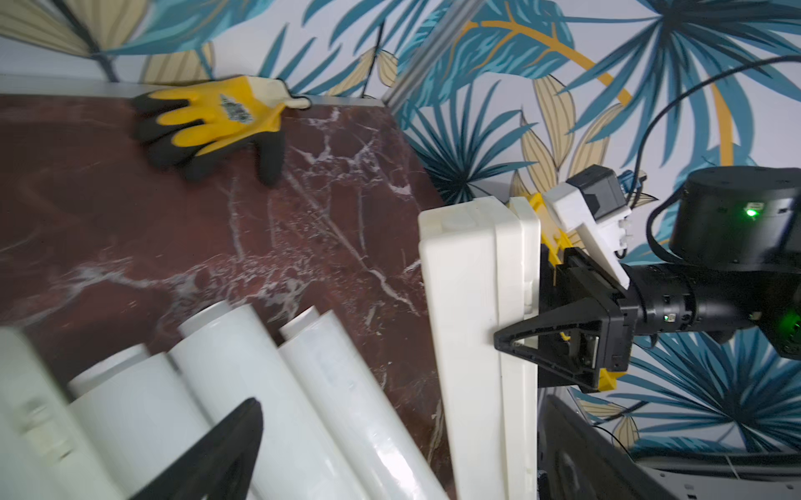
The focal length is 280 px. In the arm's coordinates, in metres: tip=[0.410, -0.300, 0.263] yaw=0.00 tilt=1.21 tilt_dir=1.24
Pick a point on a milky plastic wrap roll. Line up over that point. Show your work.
Milky plastic wrap roll: at (318, 351)
Spot straight below the gripper: (218, 441)
Offset right in the picture ≈ 0.052 m
Offset up in the picture ≈ 0.069 m
Picture right, in the arm's axes = (cos(yaw), sin(yaw)) = (cos(0.00), sin(0.00)) = (1.000, 0.000)
Picture up, in the arm's axes = (-sin(yaw), cos(yaw)) = (0.000, 1.000)
Move = offset right × picture right + offset up × picture up = 0.052 × (1.000, 0.000) + 0.069 × (0.000, 1.000) = (0.052, 0.069) m
Goal = tip + move = (0.410, -0.300) + (0.052, 0.069) = (0.462, -0.231) m
Length of the move = √(0.052² + 0.069²) = 0.086 m
Already lined up (within 0.02 m)? 0.086 ≥ 0.02, so no
